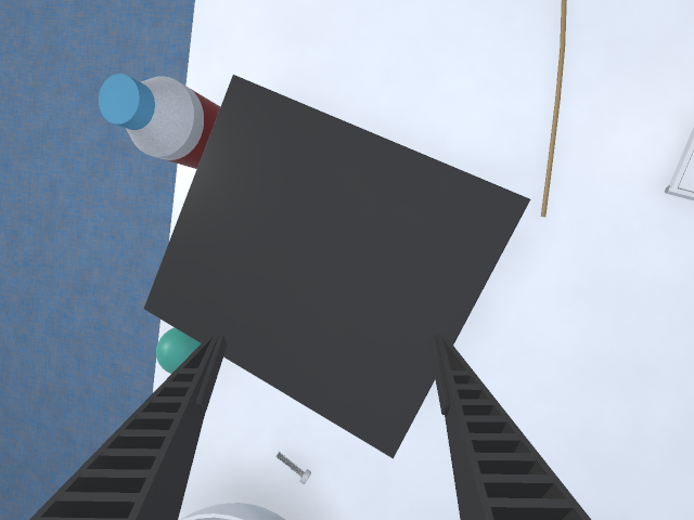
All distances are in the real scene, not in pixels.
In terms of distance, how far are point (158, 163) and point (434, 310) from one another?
1.118 metres

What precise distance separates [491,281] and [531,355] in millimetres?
63

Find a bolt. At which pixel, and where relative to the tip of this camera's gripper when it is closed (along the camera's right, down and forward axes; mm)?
(295, 468), offset (-38, 153, 195)

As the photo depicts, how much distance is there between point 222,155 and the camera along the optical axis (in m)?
0.257

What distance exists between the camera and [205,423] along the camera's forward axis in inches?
14.22

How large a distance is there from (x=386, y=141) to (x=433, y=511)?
0.294 metres

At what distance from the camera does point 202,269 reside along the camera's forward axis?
0.265 m

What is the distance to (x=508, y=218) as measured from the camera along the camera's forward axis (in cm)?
21.6

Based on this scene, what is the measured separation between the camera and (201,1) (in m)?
0.340

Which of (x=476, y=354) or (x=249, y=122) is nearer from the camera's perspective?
(x=249, y=122)

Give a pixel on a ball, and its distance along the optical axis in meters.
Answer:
(174, 349), 0.317 meters

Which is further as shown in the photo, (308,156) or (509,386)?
(509,386)

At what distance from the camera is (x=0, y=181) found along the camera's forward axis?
1.268 m

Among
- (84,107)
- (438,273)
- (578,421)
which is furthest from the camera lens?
(84,107)

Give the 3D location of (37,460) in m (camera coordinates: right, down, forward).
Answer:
(-1.048, 0.681, 1.292)

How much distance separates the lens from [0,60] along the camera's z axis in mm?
1241

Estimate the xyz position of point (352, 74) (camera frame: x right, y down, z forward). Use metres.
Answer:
(0.005, -0.151, 0.310)

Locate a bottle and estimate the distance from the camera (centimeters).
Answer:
(159, 116), 24.6 centimeters

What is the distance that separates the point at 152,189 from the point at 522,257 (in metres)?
1.117

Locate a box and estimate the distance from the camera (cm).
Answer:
[329, 258], 24.3 cm

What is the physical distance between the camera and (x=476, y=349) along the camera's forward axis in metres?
0.298
